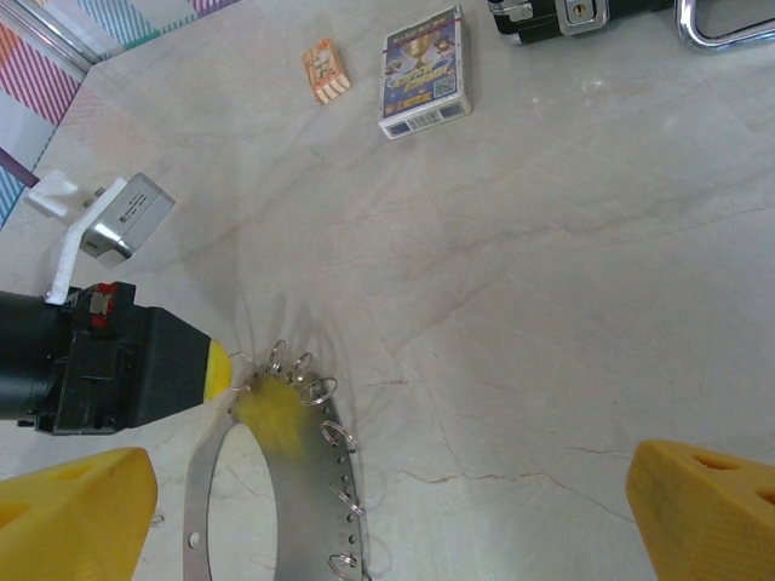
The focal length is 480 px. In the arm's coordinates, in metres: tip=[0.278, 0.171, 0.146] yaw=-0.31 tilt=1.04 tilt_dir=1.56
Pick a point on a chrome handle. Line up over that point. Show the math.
Chrome handle: at (755, 33)
Spot straight below the gripper: (534, 514)
Error right in the picture ≈ 0.141 m
Error up in the picture ≈ 0.207 m
Picture right, in the arm's axes = (cos(yaw), sin(yaw)) = (cos(-0.31), sin(-0.31)) = (0.952, -0.305)
Picture up, in the arm's axes = (-sin(yaw), cos(yaw)) = (0.305, 0.952)
Move = error right × picture right + error up × picture up = 0.141 × (0.952, -0.305) + 0.207 × (0.305, 0.952) = (0.197, 0.154) m
Goal = tip + move = (0.278, 0.171) + (0.197, 0.154) = (0.475, 0.325) m
Distance to move = √(0.197² + 0.154²) = 0.250 m
Lined up before moving (within 0.02 m)? 0.250 ≥ 0.02, so no
